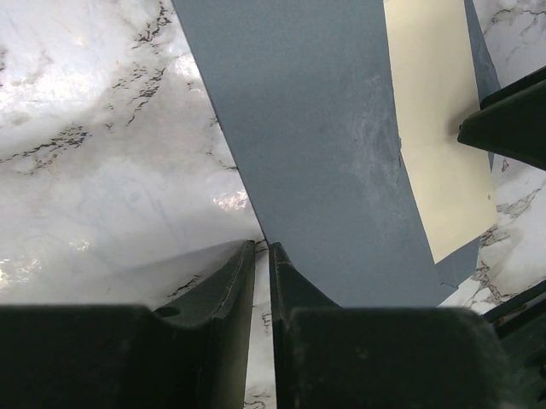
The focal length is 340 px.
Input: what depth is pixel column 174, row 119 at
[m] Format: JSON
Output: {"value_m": 0.128}
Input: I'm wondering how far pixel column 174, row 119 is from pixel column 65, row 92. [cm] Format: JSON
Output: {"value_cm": 3.6}
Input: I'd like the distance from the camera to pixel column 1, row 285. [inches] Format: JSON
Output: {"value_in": 4.6}
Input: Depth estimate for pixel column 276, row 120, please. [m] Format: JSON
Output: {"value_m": 0.144}
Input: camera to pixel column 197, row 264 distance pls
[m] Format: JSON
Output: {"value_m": 0.144}
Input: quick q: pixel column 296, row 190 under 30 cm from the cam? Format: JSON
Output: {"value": true}
